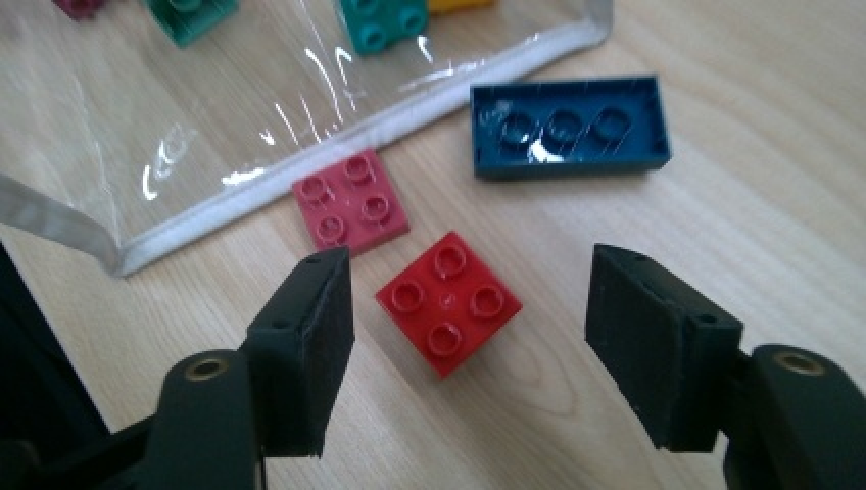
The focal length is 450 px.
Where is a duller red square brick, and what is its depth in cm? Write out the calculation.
Pixel: (350, 201)
Edges: (306, 228), (391, 188)
Size in the image = √((391 − 306)² + (228 − 188)²) = 94 px
Real size ≈ 3.1 cm
Depth = focal length × real size / size in the image = 450 × 3.1 / 94 = 14.8 cm
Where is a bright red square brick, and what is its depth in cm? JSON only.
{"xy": [446, 305], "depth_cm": 12.9}
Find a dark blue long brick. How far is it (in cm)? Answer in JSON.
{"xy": [570, 123], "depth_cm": 15.1}
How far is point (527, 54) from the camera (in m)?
0.17
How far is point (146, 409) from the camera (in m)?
0.14
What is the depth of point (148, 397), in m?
0.15
